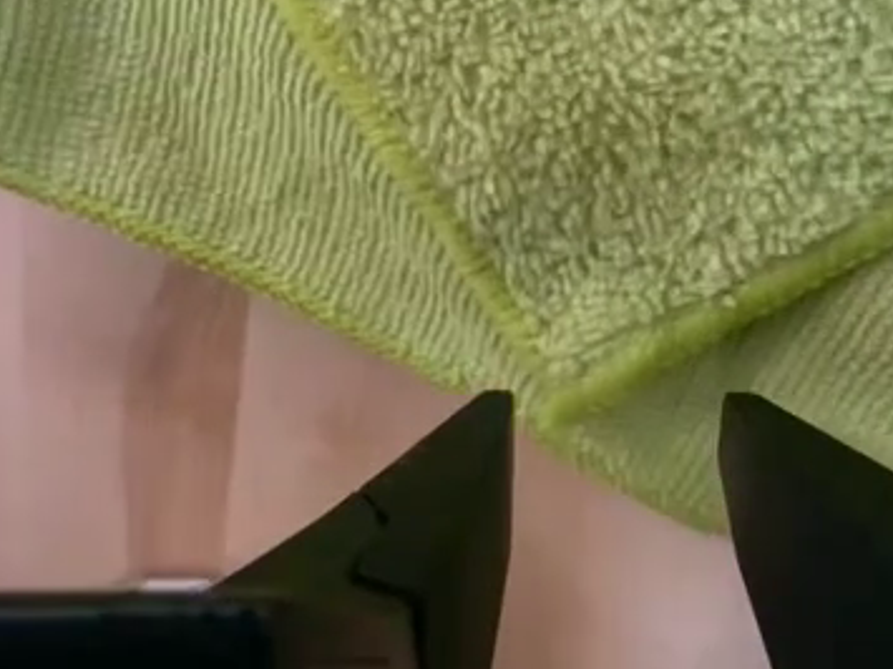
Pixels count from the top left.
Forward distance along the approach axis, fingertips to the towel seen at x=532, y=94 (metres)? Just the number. 0.011
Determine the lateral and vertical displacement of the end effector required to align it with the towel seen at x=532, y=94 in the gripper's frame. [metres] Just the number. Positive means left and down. 0.013, -0.043
